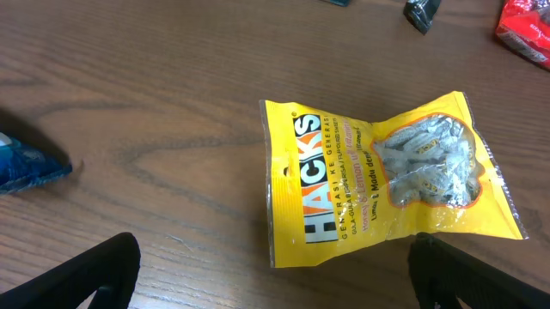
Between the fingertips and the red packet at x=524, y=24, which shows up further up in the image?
The red packet at x=524, y=24.
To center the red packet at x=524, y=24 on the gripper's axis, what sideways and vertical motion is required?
Right by 22.2 cm and up by 7.3 cm.
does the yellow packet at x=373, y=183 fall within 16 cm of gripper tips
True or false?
True.
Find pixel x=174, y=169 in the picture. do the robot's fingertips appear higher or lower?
Lower.
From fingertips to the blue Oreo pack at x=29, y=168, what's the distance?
18.3 cm.
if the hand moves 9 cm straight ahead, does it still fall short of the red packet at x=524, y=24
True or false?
True.
